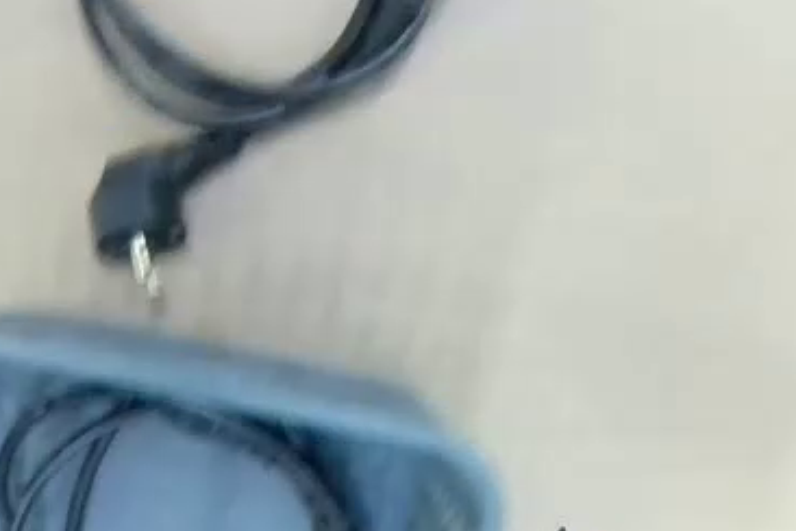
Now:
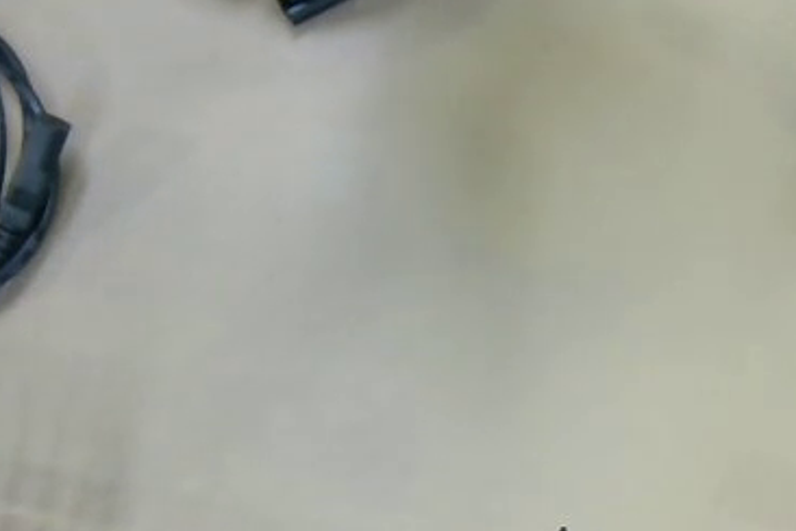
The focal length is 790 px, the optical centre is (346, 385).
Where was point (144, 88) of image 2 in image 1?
out of view
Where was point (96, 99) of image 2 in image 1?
out of view
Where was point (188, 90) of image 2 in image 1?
out of view
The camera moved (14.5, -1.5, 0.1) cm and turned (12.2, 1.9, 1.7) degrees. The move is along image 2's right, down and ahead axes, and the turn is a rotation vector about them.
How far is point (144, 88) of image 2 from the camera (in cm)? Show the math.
In image 1: out of view, so can't triangulate
Depth by eye ~ 31.8 cm
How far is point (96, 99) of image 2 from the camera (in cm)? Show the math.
In image 1: out of view, so can't triangulate
Depth by eye ~ 31.8 cm
